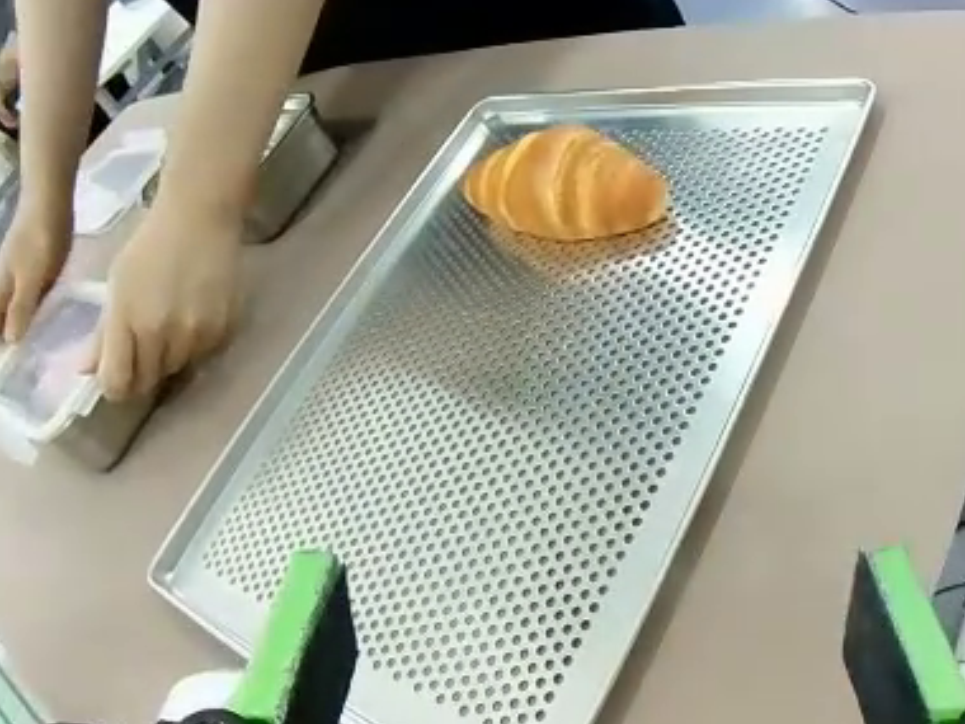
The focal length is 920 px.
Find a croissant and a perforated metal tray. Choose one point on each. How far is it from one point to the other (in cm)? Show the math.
Croissant: pixel (562, 184), depth: about 49.2 cm
Perforated metal tray: pixel (496, 425), depth: about 45.4 cm
Gap across the image: about 12.9 cm
Depth gap = 49.2 - 45.4 = 3.8 cm
Straight-line distance = sqrt(gap across the image^2 + depth gap^2) = sqrt(12.9^2 + 3.8^2) = 13.4 cm
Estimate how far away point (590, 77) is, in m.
0.64
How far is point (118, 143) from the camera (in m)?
1.07
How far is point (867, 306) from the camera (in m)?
0.40
